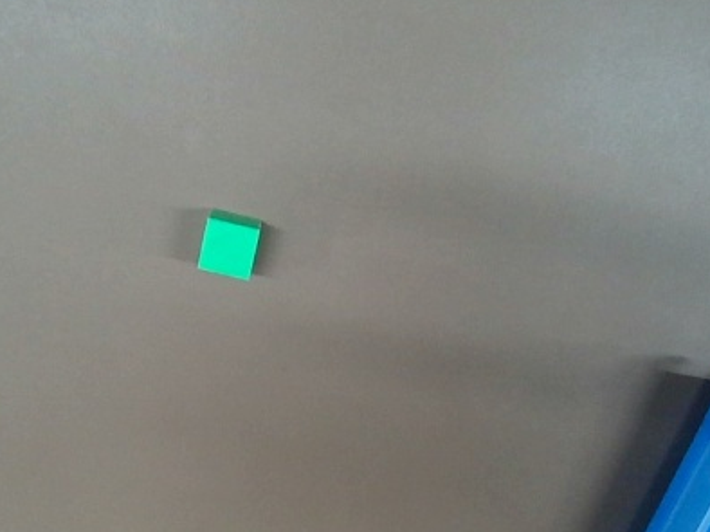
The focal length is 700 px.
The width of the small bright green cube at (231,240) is 3.6 centimetres.
